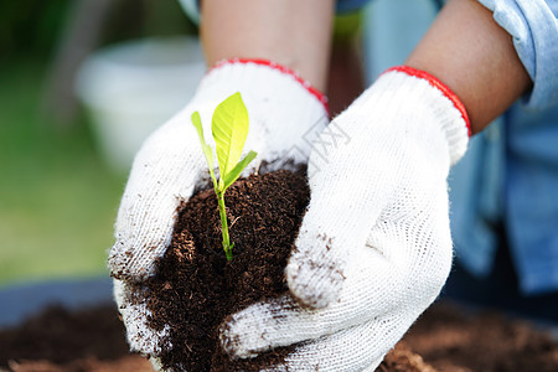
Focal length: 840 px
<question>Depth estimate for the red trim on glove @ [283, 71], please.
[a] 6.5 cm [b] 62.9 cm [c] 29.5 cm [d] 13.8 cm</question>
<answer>b</answer>
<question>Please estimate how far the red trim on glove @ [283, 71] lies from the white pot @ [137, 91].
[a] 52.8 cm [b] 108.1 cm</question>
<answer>b</answer>
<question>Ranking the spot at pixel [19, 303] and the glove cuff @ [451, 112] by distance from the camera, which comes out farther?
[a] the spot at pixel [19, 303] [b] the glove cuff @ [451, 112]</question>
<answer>a</answer>
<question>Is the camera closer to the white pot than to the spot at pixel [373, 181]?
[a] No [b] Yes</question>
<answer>a</answer>
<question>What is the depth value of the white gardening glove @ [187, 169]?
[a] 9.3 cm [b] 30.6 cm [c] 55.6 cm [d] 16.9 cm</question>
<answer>c</answer>
